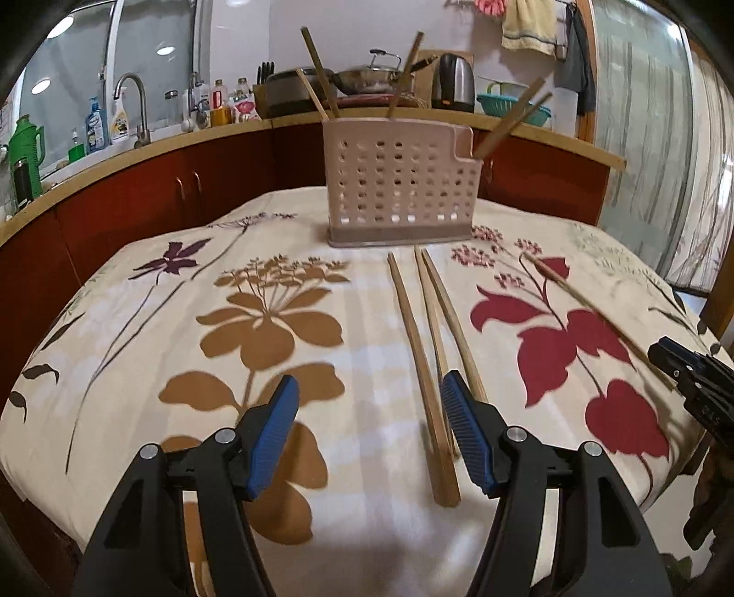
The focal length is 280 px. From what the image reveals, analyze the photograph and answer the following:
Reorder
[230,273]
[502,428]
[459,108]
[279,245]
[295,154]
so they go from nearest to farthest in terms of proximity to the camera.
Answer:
1. [502,428]
2. [230,273]
3. [279,245]
4. [459,108]
5. [295,154]

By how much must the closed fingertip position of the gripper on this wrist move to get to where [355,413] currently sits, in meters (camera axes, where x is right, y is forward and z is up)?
(-0.007, 0.023, -0.025)

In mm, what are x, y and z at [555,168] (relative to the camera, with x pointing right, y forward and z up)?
(484, 543, 364)

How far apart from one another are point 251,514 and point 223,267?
0.851 feet

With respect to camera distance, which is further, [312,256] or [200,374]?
[312,256]

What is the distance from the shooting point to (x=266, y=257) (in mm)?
305

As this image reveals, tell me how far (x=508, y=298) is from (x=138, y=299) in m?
0.393

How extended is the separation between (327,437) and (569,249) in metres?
0.421

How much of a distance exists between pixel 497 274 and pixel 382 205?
145 millimetres

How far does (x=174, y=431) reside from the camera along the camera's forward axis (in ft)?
0.431

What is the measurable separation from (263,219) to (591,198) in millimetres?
788

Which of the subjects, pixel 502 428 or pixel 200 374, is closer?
pixel 502 428

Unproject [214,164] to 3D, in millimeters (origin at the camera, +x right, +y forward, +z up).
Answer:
(-477, 691, 446)

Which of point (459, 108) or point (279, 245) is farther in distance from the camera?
point (459, 108)

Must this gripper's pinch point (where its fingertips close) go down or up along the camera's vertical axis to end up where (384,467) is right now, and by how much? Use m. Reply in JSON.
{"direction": "down", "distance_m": 0.046}

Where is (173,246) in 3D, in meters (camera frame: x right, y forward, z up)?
(-0.301, 0.349, 0.095)

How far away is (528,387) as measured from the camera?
0.531ft

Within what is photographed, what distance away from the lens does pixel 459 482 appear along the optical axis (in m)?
0.117

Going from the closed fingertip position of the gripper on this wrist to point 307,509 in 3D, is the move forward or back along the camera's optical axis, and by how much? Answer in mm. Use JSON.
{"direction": "back", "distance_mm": 23}

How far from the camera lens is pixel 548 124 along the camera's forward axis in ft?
2.419

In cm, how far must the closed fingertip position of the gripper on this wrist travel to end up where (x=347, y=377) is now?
4.6

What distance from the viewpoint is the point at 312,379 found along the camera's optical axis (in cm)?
17.2

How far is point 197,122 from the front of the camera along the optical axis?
2.915 feet

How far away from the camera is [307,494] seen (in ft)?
0.374

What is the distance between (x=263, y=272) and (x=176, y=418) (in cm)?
17.5

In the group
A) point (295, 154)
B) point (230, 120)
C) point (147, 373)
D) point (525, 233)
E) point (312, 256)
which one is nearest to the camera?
point (147, 373)

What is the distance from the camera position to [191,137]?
571 millimetres
